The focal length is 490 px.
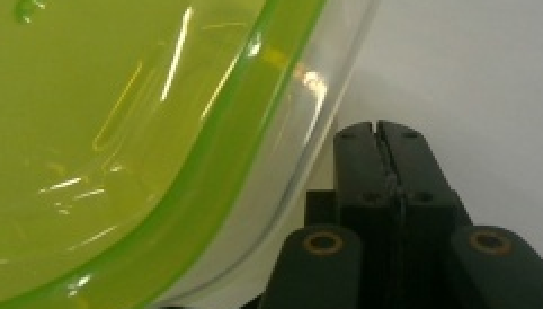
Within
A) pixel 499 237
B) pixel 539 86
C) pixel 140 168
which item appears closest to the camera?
pixel 499 237

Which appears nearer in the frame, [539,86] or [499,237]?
[499,237]

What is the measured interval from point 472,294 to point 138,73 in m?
0.116

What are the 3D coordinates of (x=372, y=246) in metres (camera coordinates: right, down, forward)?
(0.016, 0.015, 0.078)

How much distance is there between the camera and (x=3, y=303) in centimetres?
11.8

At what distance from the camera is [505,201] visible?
102 millimetres

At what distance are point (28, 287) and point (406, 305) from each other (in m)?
0.092

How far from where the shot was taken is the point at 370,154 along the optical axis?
9.2cm

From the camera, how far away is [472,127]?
0.110 metres

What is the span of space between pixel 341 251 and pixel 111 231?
0.074m

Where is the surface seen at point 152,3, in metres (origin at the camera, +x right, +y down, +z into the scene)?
(-0.037, -0.048, 0.159)

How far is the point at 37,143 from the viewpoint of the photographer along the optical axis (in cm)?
15.3

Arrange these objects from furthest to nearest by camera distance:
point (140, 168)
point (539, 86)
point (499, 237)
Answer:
1. point (140, 168)
2. point (539, 86)
3. point (499, 237)

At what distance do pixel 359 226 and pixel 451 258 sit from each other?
1.5cm

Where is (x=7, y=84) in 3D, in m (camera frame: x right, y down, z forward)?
(-0.086, -0.023, 0.172)

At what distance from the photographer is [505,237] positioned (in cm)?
6.9

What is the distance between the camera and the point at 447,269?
70mm

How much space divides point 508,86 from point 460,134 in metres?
0.016

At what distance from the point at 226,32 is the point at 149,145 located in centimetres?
3.8

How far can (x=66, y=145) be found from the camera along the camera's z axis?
0.148 metres

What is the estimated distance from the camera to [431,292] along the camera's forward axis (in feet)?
0.247

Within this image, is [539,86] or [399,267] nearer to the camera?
[399,267]

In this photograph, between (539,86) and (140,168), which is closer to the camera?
(539,86)
